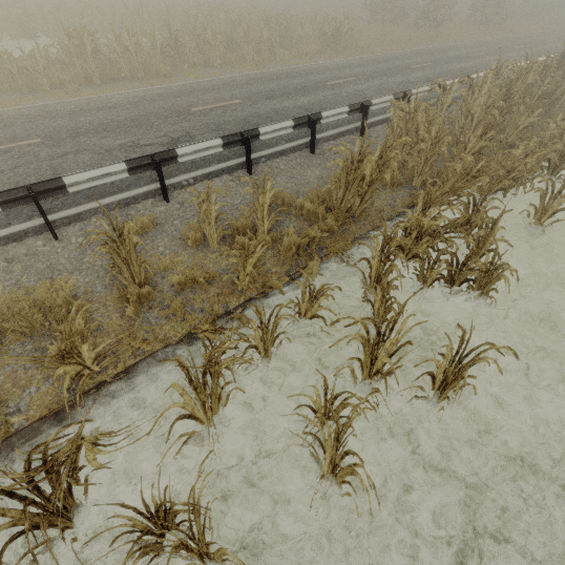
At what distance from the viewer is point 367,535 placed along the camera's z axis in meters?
3.70

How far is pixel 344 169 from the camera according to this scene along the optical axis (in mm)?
5665

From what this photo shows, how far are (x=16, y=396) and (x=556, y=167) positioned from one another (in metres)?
11.8

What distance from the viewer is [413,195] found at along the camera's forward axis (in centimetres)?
719

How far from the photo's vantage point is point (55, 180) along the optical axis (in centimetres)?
571

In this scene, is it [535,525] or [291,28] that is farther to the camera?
[291,28]

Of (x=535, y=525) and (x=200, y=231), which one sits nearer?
(x=535, y=525)

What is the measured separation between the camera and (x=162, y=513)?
3133mm

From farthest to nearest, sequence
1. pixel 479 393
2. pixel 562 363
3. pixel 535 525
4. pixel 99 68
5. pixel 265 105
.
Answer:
1. pixel 99 68
2. pixel 265 105
3. pixel 562 363
4. pixel 479 393
5. pixel 535 525

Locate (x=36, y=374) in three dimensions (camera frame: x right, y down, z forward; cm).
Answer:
(-290, 106, 421)

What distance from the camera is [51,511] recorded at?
10.5ft

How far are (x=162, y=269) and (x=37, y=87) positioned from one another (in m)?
11.6

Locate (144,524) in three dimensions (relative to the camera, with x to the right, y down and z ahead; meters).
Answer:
(-1.14, 2.00, 3.00)

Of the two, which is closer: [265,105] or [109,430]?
[109,430]

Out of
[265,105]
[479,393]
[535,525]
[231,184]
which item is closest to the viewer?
[535,525]

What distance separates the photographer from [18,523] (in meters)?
2.90

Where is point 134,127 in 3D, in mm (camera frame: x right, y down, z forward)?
(-3998, -4250, 9108)

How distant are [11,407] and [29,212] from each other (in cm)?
386

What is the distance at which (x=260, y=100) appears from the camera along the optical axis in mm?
11110

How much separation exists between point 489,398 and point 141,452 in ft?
15.3

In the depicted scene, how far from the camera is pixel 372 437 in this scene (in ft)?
14.4

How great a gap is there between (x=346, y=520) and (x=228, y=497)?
4.32ft

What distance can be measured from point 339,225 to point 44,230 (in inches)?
206
